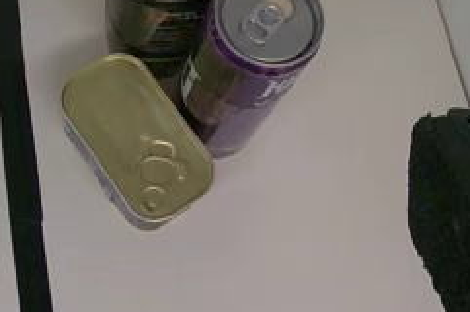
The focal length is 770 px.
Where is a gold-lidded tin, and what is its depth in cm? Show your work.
Location: (153, 168)
Edges: (83, 70), (183, 209)
Span in the image = sqrt((183 - 83)**2 + (209 - 70)**2) = 171 px
Physical span ~ 10.0 cm
Depth = focal length * physical span / span in the image = 770 * 10.0 / 171 = 45.0 cm
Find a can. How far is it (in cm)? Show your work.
Location: (266, 16)
Edges: (204, 27), (285, 89)
Span in the image = sqrt((285 - 204)**2 + (89 - 27)**2) = 102 px
Physical span ~ 5.0 cm
Depth = focal length * physical span / span in the image = 770 * 5.0 / 102 = 37.7 cm
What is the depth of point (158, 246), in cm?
46.9
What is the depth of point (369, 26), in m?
0.554
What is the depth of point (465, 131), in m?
0.104
